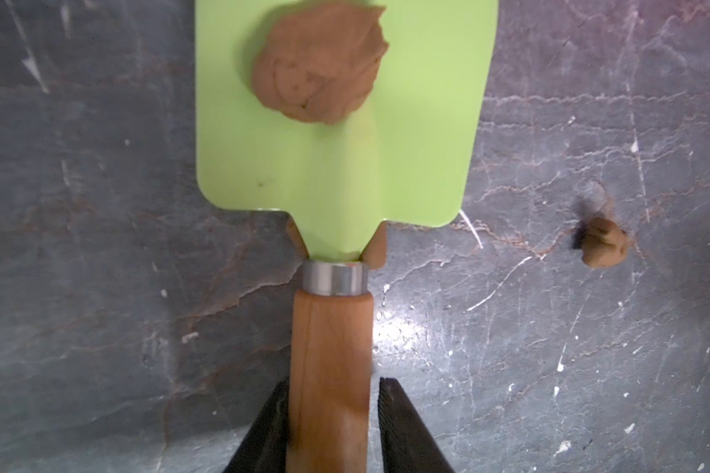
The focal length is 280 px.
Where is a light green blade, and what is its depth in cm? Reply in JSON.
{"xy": [383, 166], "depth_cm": 7.9}
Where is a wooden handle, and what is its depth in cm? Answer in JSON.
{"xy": [338, 418], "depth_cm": 7.0}
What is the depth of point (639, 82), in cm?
10.5
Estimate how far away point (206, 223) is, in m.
0.076
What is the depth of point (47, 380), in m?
0.074
